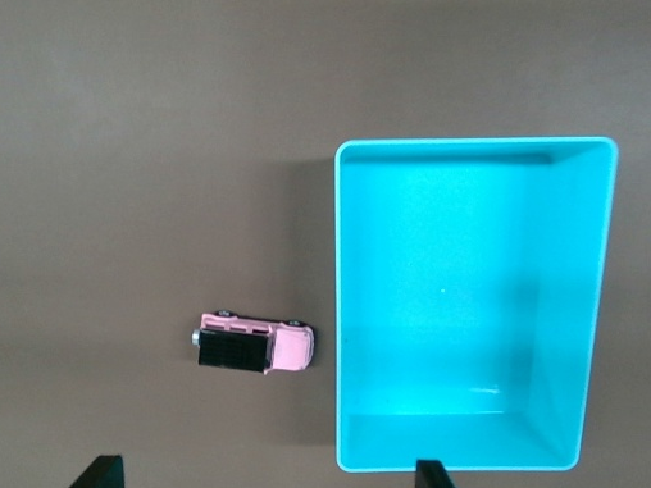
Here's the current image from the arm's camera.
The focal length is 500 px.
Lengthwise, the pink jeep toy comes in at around 13 cm.
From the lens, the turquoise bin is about 54 cm away.
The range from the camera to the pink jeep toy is 53 cm.
